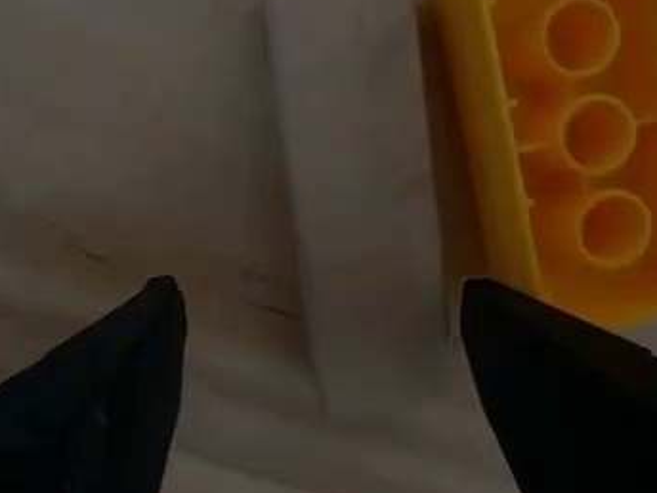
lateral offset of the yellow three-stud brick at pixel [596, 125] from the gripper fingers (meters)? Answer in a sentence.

Laterally, the yellow three-stud brick at pixel [596, 125] lies away from the gripper tips by 0.045 meters to the right.

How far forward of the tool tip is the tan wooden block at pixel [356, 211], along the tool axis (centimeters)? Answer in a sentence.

The forward offset of the tan wooden block at pixel [356, 211] from the gripper's fingertips along the gripper's axis is 1.2 centimeters.

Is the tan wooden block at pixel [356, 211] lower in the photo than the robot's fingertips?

No.

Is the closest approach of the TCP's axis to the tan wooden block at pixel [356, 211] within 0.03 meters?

Yes.

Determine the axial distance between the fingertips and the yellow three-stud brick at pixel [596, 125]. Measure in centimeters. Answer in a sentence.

The along-axis distance from the fingertips to the yellow three-stud brick at pixel [596, 125] works out to 0.6 centimeters.

